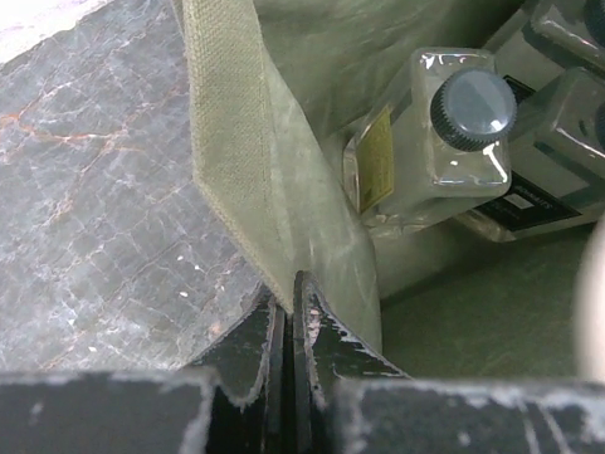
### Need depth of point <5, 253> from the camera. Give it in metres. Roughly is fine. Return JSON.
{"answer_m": 0.35}

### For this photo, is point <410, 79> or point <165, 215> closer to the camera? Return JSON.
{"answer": "point <410, 79>"}

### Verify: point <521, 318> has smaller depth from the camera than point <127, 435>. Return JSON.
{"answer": false}

